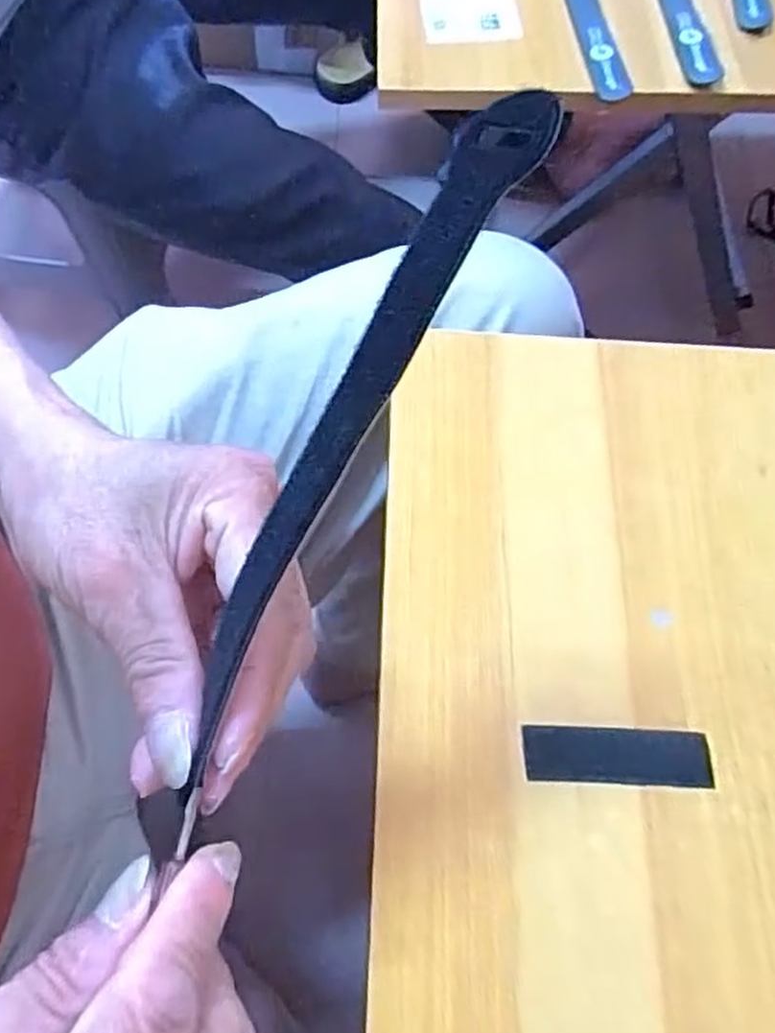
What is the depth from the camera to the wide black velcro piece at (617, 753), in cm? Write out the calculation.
Edge pixels: (522, 753), (711, 762)
Real size parallel to the image plane ≈ 7.2 cm
Apparent size = √((711 - 522)² + (762 - 753)²) = 189 px
Focal length ≈ 750 px
Distance = focal length × real size / apparent size = 750 × 7.2 / 189 = 28.6 cm
